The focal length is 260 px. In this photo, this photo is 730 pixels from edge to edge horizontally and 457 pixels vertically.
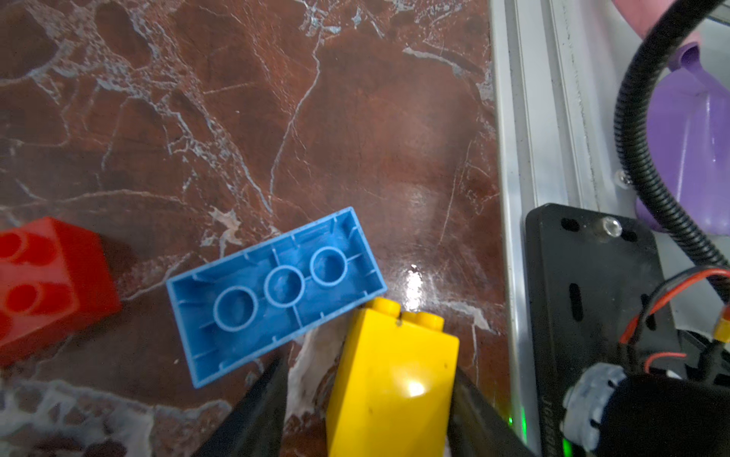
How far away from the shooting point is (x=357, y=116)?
13.5 centimetres

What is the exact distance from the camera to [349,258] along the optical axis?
0.097m

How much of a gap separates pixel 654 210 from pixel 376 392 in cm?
15.3

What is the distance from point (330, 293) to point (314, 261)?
0.012m

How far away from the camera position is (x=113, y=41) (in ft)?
0.401

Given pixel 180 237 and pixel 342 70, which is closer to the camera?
pixel 180 237

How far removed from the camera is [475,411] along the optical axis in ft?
0.221

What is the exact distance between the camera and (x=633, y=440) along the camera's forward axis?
0.082 m

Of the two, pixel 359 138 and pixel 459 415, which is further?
pixel 359 138

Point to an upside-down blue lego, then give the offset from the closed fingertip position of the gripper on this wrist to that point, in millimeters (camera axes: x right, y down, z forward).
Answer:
[276, 292], offset (-29, -30, -6)

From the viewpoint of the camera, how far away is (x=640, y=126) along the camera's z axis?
111 mm

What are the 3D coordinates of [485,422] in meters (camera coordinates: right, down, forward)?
(0.030, 0.045, 0.064)

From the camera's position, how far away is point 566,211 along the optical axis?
12.8cm

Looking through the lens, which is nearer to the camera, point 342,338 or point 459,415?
point 459,415

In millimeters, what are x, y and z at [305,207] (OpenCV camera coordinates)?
(-27, -9, 117)

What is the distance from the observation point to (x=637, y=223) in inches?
5.26

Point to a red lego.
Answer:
[50,285]

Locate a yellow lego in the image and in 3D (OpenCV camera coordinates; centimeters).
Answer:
(391, 380), at (0.9, 4.5, 8.1)

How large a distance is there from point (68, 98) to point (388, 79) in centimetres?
14.9

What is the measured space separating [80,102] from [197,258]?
0.280ft
